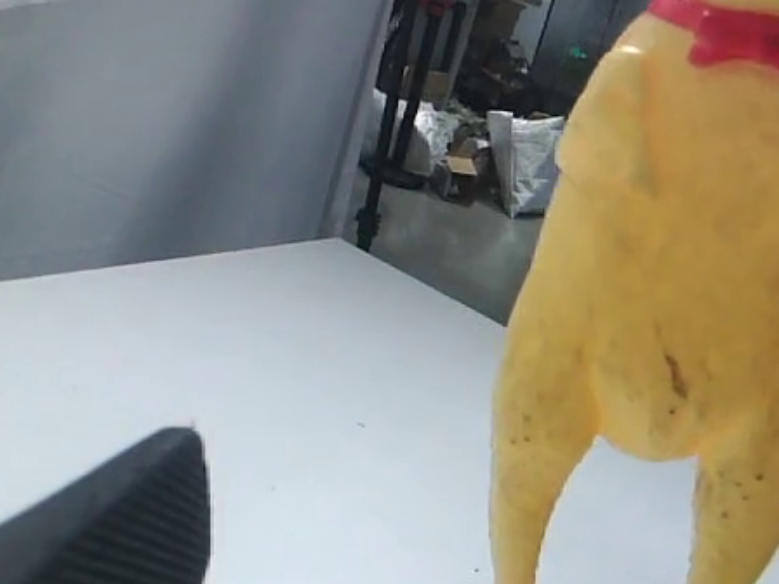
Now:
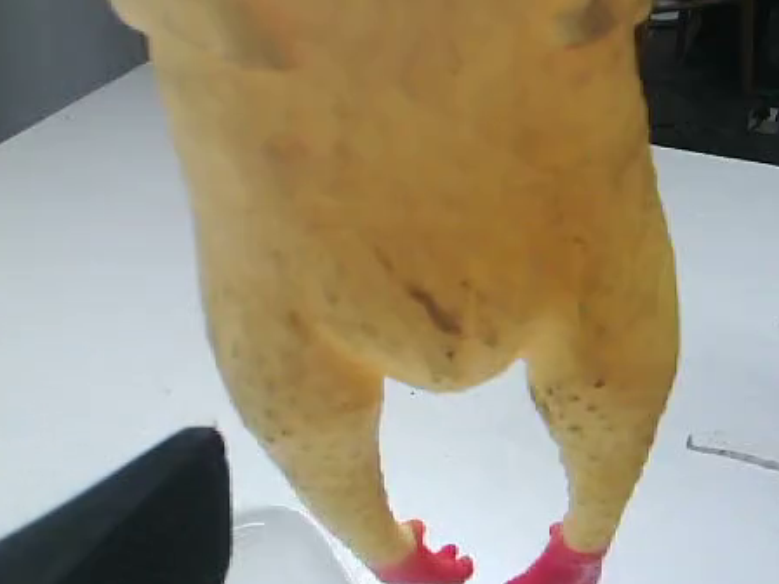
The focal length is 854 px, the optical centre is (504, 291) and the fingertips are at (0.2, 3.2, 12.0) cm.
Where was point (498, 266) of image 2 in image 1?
[728, 360]
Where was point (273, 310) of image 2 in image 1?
[567, 343]
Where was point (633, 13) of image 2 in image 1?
out of view
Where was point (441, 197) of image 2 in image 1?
[711, 301]
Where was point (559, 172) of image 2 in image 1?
out of view
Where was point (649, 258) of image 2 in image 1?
out of view
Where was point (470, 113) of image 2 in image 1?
[750, 256]
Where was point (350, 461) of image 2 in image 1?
[548, 487]
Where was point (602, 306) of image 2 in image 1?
out of view
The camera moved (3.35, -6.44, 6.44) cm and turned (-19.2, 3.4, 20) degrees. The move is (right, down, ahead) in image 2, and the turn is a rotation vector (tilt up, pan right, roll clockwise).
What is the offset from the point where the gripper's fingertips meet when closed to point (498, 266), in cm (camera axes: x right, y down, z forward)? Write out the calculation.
In image 1: (728, 360)
Lens distortion: small
With the camera's turn undone = (728, 360) rotated by (19.2, -3.4, -20) degrees = (643, 0)
Parallax in y = 0 - 266 = -266 px
Pixels from centre = 0 - 291 = -291 px
Depth = (focal length * move down - pixels from centre * move ahead) / parallax = (854 * (-6.44) - (-291) * 6.44) / (-266) = (-5499.76 - (-1874.04)) / (-266) = -3625.72 / (-266) = 13.6 cm
Right of the camera = (x - centre x) * depth / focal length = (498 - 504) * 13.6 / 854 = -0.1 cm
Down from the camera = (y - centre y) * depth / focal length = (266 - 291) * 13.6 / 854 = -0.4 cm
From the fingertips = (right, down, depth) - fingertips = (-0.1, -0.4, 13.6) - (0.2, 3.2, 12.0) = (-0.3, -3.6, 1.6) cm
Between the fingers? no
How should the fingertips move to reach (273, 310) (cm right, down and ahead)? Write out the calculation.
In image 1: (567, 343)
Lens distortion: small
With the camera's turn undone = (567, 343) rotated by (19.2, -3.4, -20) degrees = (482, 40)
Parallax in y = 40 - 310 = -270 px
Pixels from centre = 40 - 291 = -251 px
Depth = (focal length * move down - pixels from centre * move ahead) / parallax = (854 * (-6.44) - (-251) * 6.44) / (-270) = (-5499.76 - (-1616.44)) / (-270) = -3883.32 / (-270) = 14.4 cm
Right of the camera = (x - centre x) * depth / focal length = (273 - 504) * 14.4 / 854 = -3.9 cm
Down from the camera = (y - centre y) * depth / focal length = (310 - 291) * 14.4 / 854 = 0.3 cm
From the fingertips = (right, down, depth) - fingertips = (-3.9, 0.3, 14.4) - (0.2, 3.2, 12.0) = (-4.1, -2.9, 2.4) cm
Between the fingers? no
